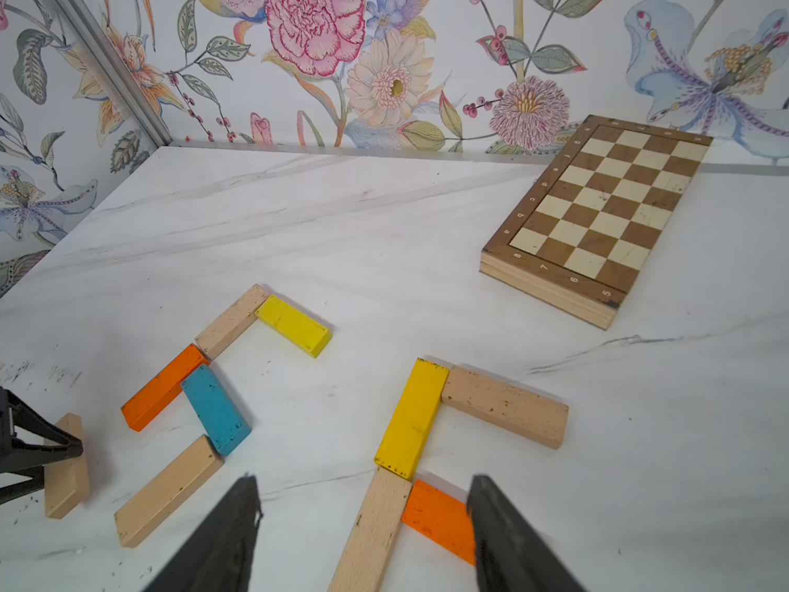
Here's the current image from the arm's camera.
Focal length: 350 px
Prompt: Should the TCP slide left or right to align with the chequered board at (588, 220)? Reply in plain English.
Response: That's right.

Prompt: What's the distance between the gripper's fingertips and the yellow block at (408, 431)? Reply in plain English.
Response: About 7.6 inches straight-line.

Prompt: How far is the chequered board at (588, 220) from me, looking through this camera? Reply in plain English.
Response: Around 13.2 inches.

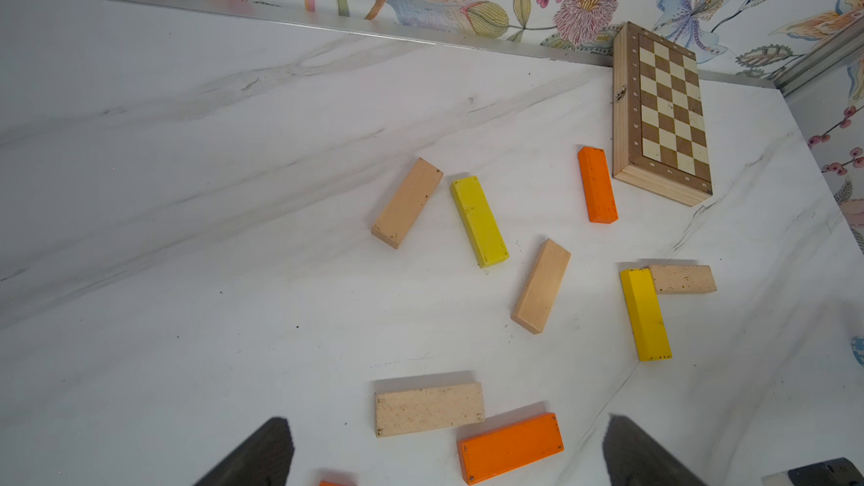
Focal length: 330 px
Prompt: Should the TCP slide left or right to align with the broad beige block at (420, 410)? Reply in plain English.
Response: That's left.

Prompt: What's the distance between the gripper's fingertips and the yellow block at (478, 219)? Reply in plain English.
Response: About 9.8 inches straight-line.

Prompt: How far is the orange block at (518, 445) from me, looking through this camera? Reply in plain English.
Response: Around 10.7 inches.

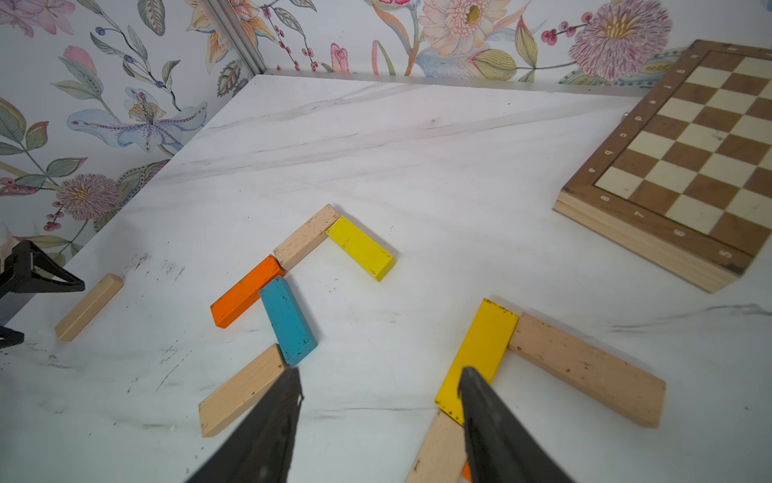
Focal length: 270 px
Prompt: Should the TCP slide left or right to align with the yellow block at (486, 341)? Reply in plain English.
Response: That's right.

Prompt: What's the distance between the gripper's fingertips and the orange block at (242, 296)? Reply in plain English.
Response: About 10.5 inches straight-line.

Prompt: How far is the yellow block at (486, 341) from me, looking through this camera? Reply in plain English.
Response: Around 8.6 inches.

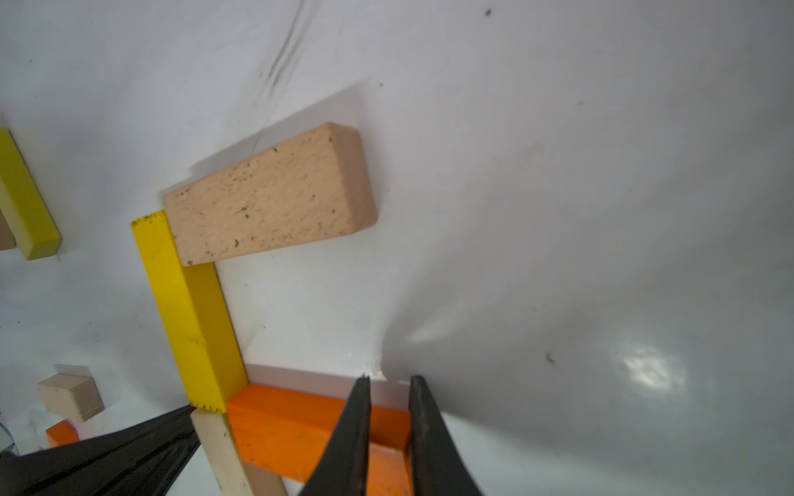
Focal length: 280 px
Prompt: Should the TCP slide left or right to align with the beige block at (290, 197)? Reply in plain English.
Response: That's left.

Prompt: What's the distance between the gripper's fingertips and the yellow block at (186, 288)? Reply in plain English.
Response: About 3.7 inches straight-line.

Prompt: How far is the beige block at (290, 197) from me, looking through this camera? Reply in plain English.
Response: Around 3.3 inches.

